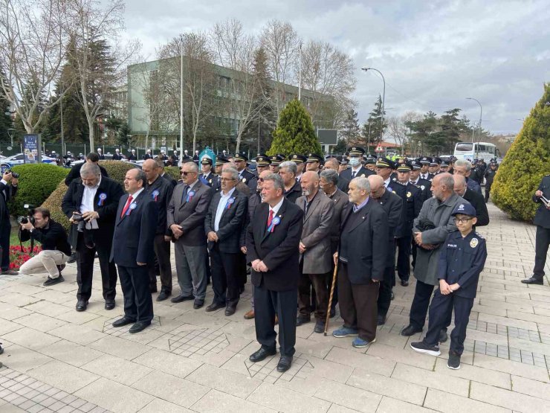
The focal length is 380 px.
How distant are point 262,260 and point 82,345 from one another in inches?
92.5

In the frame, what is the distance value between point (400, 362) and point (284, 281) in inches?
59.8

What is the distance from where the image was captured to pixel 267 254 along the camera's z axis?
373 centimetres

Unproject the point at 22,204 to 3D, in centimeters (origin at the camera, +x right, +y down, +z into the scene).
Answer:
(-651, -6, 983)

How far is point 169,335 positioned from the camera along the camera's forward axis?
4547 millimetres

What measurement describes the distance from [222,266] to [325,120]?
3818cm

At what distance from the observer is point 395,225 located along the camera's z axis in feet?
16.3

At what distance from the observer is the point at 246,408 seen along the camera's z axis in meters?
3.18

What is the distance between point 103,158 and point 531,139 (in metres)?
27.2

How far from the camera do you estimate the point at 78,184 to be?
5.28 meters

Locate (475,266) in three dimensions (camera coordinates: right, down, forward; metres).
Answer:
(1.95, 0.59, 3.70)

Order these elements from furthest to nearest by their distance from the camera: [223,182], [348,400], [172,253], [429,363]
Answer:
[172,253]
[223,182]
[429,363]
[348,400]

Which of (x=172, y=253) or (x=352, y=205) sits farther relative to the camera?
(x=172, y=253)

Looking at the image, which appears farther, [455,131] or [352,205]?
[455,131]

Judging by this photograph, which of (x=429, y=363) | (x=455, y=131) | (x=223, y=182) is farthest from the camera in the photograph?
(x=455, y=131)

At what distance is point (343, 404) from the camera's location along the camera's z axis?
3242 millimetres

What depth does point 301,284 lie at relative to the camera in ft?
16.0

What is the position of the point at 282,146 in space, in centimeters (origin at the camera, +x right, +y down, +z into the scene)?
(27, -233, 1473)

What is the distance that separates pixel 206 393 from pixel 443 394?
212 cm

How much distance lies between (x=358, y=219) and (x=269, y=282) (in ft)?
4.01

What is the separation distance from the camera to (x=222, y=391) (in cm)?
343

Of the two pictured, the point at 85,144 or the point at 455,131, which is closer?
the point at 85,144

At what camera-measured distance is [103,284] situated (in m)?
5.45
